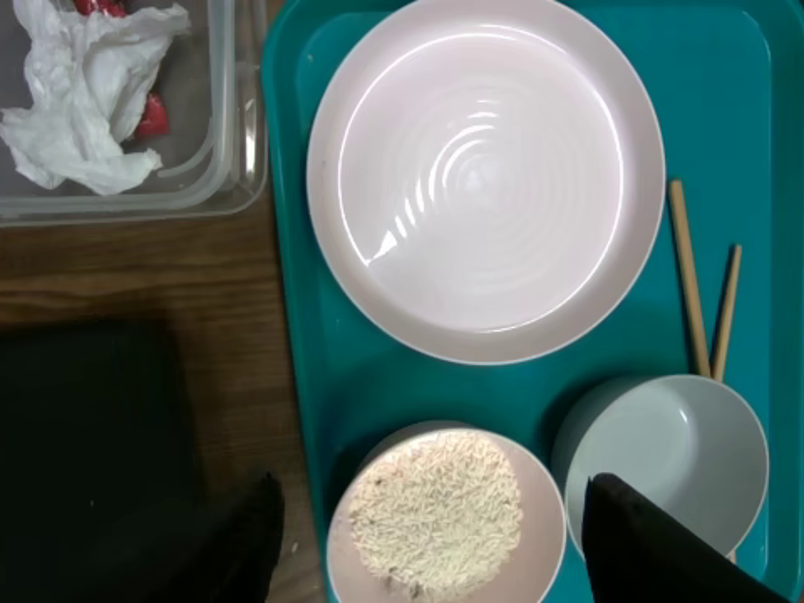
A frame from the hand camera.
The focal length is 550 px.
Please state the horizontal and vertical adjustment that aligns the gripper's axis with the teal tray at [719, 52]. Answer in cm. right: 16.4, then up: 6.5
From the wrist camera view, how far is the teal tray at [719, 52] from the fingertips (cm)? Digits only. 32.5
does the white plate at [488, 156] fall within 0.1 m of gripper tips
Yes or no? No.
